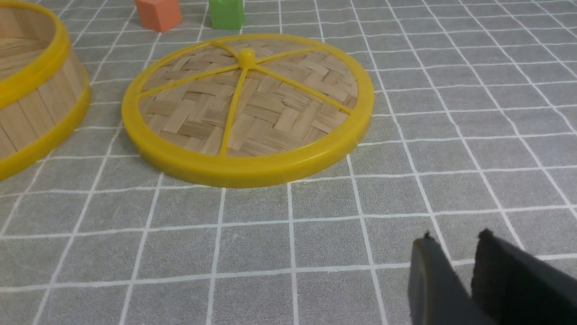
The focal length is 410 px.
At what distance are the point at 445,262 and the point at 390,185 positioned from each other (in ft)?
0.673

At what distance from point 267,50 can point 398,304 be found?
0.263 meters

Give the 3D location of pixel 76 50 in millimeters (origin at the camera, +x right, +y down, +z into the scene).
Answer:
(-253, -138, 473)

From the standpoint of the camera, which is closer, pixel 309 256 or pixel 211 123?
pixel 309 256

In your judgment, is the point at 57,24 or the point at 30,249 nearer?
the point at 30,249

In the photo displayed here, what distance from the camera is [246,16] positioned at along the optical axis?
52.9 centimetres

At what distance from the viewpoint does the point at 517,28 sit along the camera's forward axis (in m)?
0.477

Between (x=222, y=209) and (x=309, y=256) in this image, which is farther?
(x=222, y=209)

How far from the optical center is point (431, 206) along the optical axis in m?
0.281

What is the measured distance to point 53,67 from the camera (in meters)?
0.327

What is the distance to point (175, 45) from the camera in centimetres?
47.3

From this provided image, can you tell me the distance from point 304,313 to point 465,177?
158 millimetres

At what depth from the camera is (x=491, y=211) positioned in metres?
0.277

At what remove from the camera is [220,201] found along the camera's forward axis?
29.1 cm

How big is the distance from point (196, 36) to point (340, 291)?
1.217 ft

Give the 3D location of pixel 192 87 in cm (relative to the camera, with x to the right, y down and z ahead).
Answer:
(-8.8, -7.0, 34.8)

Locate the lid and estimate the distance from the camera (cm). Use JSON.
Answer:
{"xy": [270, 113], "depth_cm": 32.2}

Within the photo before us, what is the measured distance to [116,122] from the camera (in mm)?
365
